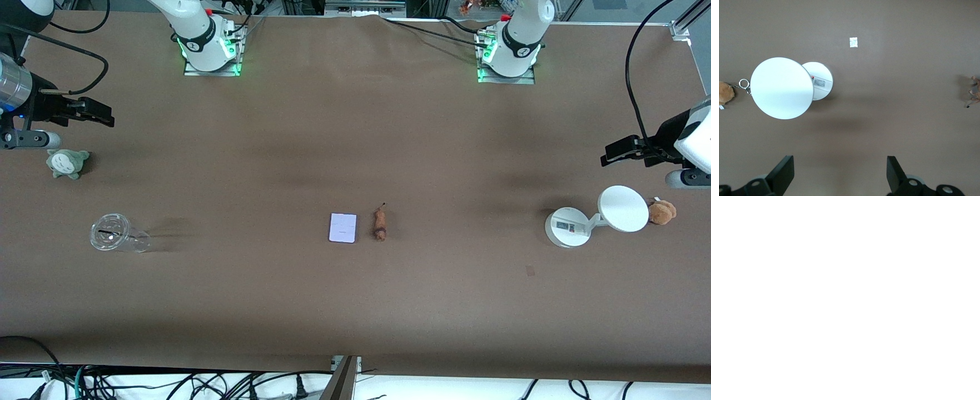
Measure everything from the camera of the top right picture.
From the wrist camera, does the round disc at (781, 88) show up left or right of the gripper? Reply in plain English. For the round disc at (781, 88), it's left.
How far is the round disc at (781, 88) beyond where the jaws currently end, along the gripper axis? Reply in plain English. 0.135 m along the approach axis.
